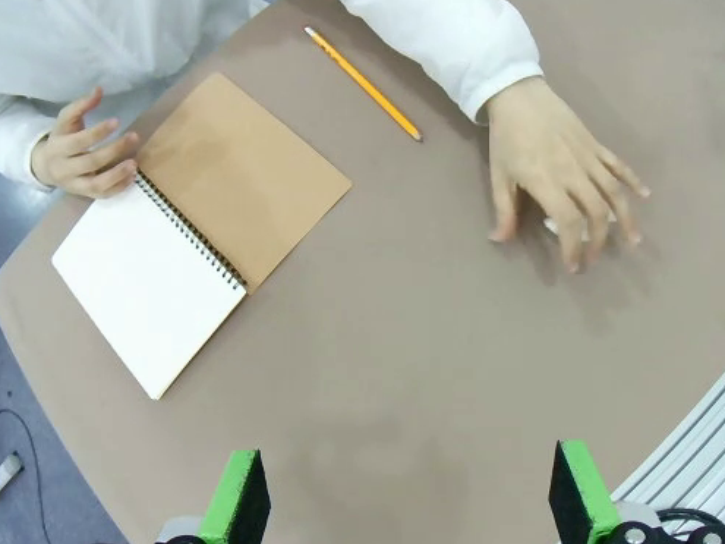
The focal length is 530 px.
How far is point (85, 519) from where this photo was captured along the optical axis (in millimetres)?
1352

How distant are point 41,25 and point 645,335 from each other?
63.9cm

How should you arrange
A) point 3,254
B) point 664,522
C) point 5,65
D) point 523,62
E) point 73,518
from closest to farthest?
point 523,62
point 5,65
point 664,522
point 73,518
point 3,254

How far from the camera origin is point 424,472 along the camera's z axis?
0.431 meters

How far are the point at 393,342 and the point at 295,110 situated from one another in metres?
0.245

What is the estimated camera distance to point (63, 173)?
1.468ft

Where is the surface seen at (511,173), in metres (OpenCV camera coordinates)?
(0.117, -0.078, 0.400)

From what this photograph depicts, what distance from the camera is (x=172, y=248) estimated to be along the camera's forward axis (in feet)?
1.626

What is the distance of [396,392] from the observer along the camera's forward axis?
1.464 feet

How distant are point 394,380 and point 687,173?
13.43 inches

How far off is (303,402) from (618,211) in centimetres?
31.1

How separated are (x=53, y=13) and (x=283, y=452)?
47.3 cm

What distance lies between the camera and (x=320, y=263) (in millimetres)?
476

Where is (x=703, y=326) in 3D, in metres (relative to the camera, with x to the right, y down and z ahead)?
(0.310, 0.047, 0.412)

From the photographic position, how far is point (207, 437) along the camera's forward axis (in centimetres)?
46.5

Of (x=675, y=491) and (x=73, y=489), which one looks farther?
(x=73, y=489)

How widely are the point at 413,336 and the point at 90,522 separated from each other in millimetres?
1441

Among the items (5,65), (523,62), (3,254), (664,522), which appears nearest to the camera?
(523,62)

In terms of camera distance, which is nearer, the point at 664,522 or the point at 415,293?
the point at 415,293

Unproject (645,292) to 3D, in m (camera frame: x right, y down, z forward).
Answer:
(0.251, 0.017, 0.426)

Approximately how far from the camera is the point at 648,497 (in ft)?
1.696

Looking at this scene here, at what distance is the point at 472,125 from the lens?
477 millimetres
